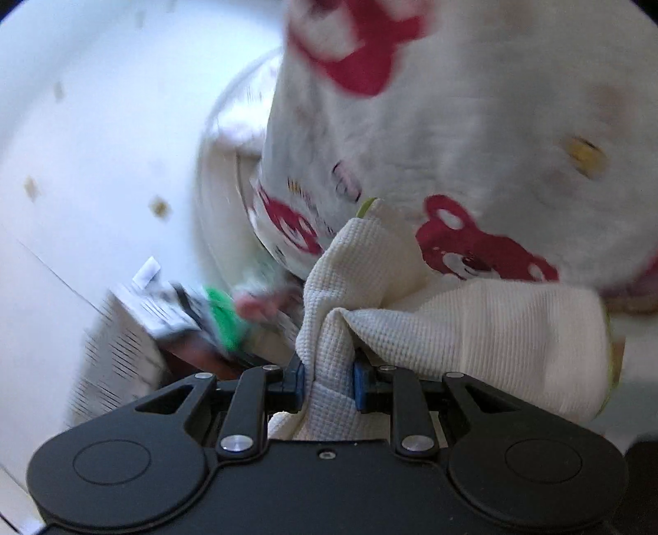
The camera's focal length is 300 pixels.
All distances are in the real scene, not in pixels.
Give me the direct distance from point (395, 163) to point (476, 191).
0.111 metres
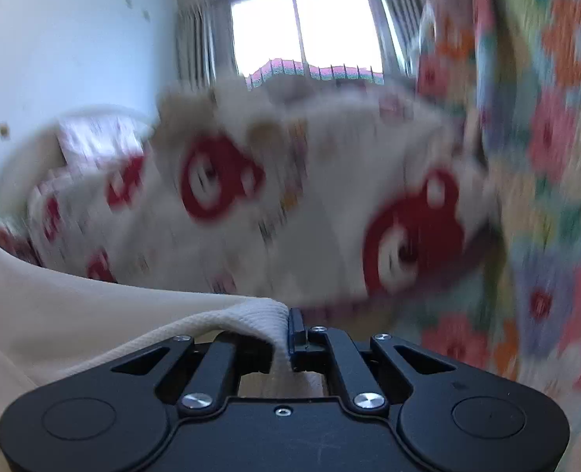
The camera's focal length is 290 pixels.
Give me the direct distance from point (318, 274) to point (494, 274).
0.350 metres
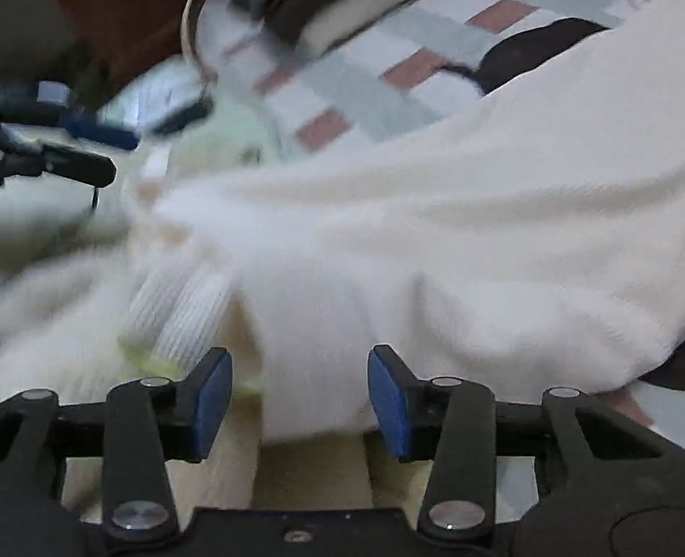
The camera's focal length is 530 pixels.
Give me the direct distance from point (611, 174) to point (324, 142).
0.309 metres
